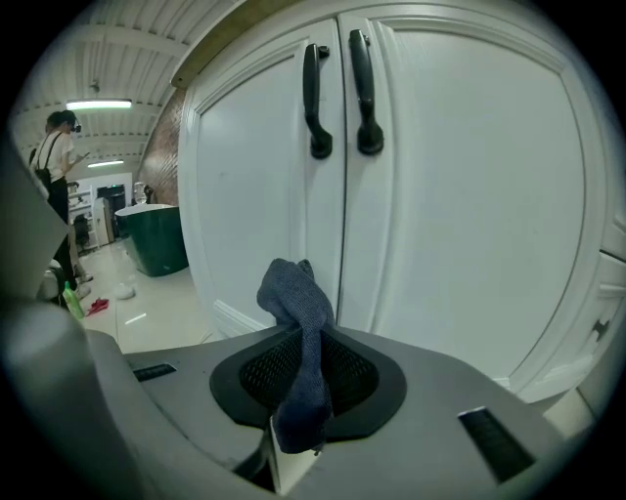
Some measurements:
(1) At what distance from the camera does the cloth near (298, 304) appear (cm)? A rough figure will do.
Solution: approximately 10 cm
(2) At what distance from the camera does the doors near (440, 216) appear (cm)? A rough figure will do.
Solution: approximately 8 cm
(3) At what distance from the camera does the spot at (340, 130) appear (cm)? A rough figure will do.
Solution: approximately 9 cm
